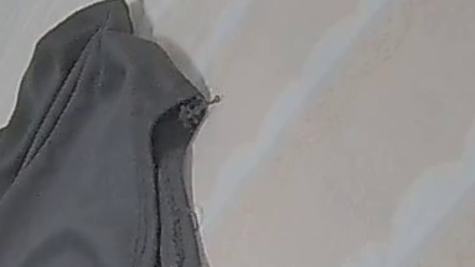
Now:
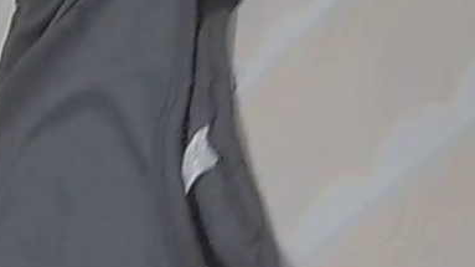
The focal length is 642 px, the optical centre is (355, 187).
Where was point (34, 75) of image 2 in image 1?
[14, 216]
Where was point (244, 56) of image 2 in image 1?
[202, 196]
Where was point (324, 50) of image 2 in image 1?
[271, 188]
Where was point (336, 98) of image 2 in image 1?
[287, 238]
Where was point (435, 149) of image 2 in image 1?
out of view
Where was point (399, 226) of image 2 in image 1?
out of view
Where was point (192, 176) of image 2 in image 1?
out of view
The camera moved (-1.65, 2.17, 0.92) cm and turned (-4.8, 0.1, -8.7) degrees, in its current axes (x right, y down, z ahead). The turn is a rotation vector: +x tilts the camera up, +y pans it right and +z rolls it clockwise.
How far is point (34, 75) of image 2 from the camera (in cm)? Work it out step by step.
Match in image 1: (14, 216)
Lens distortion: too large to triangulate
Estimated depth: about 36.2 cm
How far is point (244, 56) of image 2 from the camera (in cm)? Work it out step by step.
Match in image 1: (202, 196)
Lens distortion: small
Corrected for the turn = (202, 196) rotated by (4.8, -0.1, 8.7) degrees = (205, 119)
Parallax in y = 119 - 56 = 63 px
Pixels from centre = 119 - 187 = -68 px
Depth = (focal length * move down - pixels from centre * move ahead) / parallax = (642 * 2.17 - (-68) * 0.92) / 63 = (1393.14 - (-62.56)) / 63 = 1455.7 / 63 = 23.1 cm
